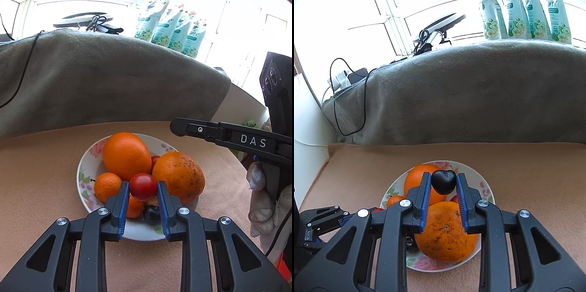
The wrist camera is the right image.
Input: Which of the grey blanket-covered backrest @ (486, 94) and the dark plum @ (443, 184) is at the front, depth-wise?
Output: the dark plum
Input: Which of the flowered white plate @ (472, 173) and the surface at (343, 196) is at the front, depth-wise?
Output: the flowered white plate @ (472, 173)
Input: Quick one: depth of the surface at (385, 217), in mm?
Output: 65 millimeters
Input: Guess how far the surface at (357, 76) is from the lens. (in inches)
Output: 12.4 inches
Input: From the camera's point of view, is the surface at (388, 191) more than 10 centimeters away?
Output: yep
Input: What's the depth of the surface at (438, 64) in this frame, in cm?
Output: 17.0 centimeters
